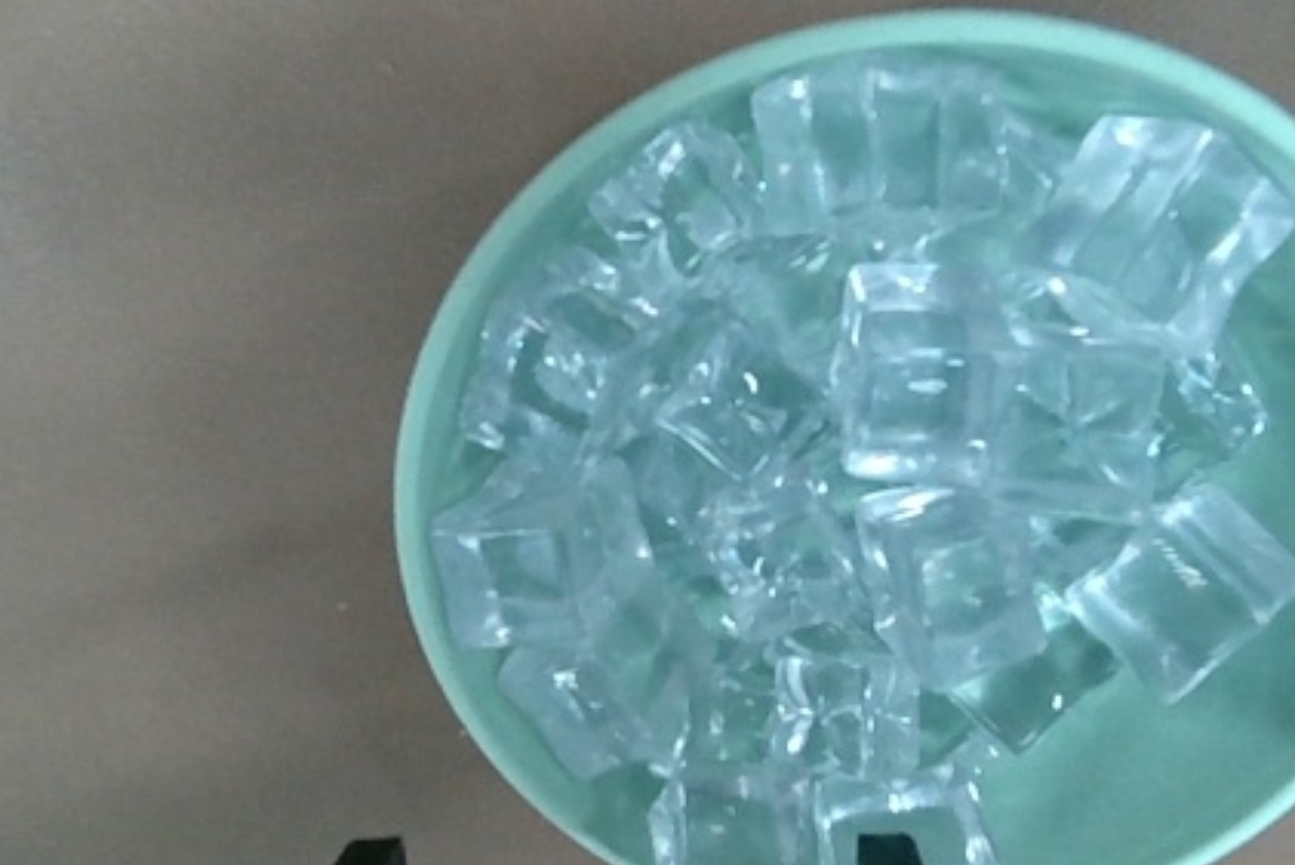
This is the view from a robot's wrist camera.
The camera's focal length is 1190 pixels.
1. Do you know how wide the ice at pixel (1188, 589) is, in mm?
27
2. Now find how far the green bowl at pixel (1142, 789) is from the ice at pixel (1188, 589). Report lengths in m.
0.030
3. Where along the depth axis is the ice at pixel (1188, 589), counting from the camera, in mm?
167
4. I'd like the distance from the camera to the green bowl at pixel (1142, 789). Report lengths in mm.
171
